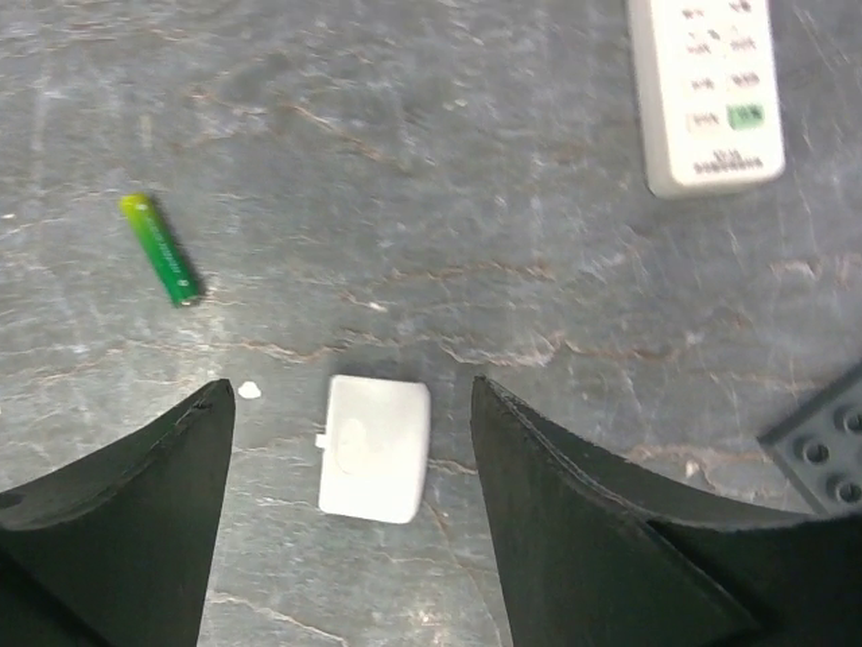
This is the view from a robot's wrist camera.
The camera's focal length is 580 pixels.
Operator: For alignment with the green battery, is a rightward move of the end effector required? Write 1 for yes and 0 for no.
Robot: 0
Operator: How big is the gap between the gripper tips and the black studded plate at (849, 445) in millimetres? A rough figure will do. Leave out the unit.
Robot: 172
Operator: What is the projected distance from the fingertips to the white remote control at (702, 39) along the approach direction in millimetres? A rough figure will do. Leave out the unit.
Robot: 105
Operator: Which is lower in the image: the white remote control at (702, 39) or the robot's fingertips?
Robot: the robot's fingertips
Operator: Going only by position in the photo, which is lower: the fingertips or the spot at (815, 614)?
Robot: the spot at (815, 614)
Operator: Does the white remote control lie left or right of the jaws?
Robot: right
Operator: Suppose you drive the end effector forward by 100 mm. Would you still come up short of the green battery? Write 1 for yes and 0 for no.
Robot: 0
